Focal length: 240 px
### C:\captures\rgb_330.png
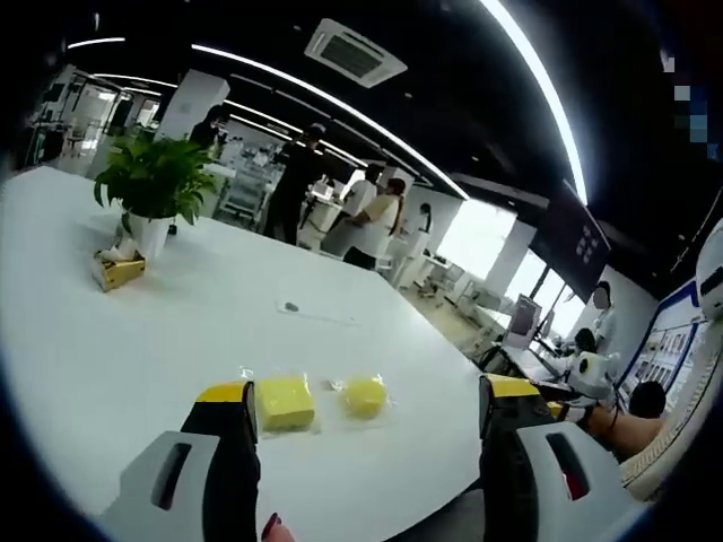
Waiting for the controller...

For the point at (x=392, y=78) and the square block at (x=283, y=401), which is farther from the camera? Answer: the point at (x=392, y=78)
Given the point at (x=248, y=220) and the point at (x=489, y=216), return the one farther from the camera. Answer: the point at (x=489, y=216)
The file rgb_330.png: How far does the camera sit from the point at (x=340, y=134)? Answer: 574 centimeters
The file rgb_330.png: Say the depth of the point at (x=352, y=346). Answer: 63 centimeters
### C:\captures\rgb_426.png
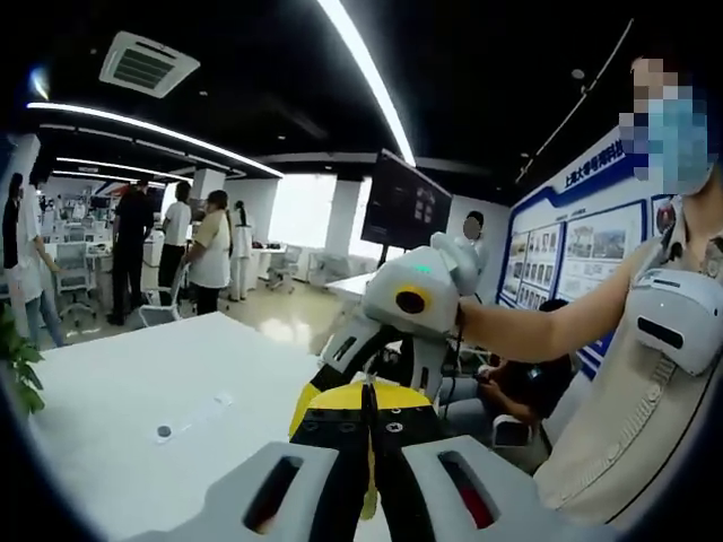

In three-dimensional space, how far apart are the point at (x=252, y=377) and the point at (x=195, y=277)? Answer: 152 centimeters
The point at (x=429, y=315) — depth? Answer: 18 centimeters
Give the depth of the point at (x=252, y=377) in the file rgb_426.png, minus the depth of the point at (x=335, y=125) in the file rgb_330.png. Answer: -454 centimeters
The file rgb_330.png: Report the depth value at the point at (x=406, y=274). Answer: 436 centimeters
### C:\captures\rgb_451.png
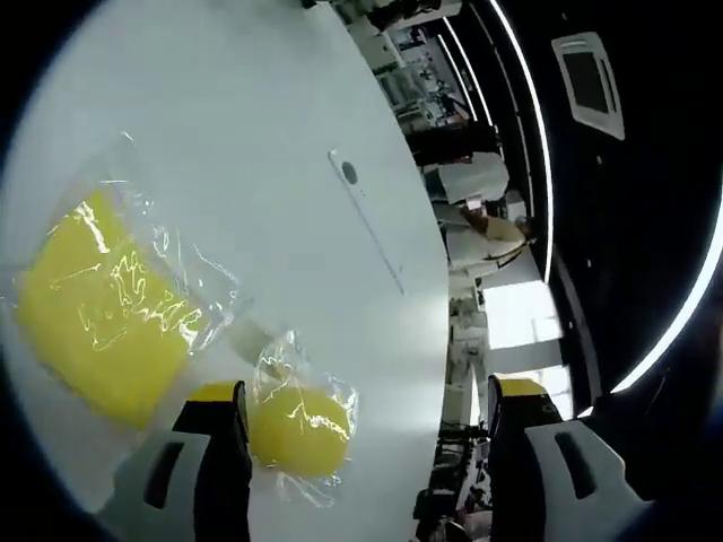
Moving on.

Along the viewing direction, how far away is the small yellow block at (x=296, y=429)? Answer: 13 centimeters
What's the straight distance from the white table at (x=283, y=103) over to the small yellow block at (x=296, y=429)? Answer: 33 centimeters
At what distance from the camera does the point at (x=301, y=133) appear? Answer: 25 centimeters
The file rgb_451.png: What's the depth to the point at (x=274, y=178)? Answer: 21 centimeters
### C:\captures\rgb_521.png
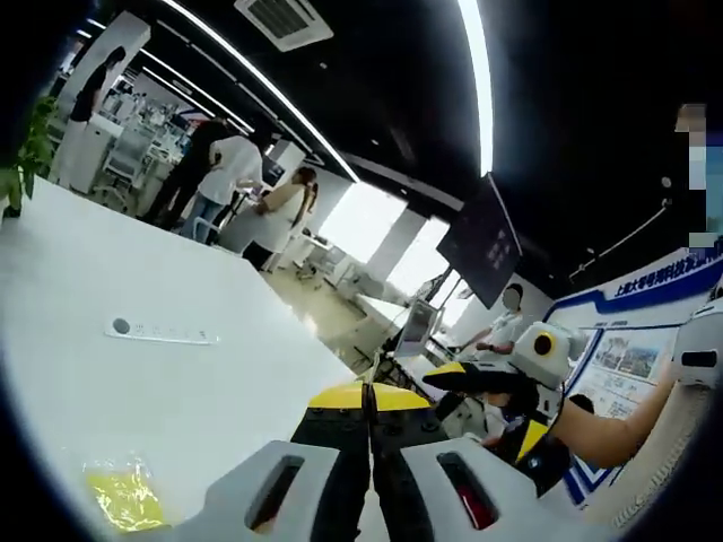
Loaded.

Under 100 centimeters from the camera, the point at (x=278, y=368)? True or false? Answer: true
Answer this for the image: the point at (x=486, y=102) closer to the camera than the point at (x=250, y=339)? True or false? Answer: false
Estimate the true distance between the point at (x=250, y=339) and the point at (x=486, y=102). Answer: 201 centimeters
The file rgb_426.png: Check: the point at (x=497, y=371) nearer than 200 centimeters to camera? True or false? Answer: true
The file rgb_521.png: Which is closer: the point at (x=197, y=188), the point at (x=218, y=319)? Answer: the point at (x=218, y=319)
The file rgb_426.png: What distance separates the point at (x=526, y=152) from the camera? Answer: 209 centimeters
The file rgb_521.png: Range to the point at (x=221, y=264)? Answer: 89 centimeters
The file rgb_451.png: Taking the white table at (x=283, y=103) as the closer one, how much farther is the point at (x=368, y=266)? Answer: 13 centimeters
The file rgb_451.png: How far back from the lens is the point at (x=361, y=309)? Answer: 32 centimeters
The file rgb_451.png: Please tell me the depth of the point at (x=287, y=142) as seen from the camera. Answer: 23 centimeters
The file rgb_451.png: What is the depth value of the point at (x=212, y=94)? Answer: 14 centimeters
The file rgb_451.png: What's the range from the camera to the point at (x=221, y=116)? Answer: 15 centimeters
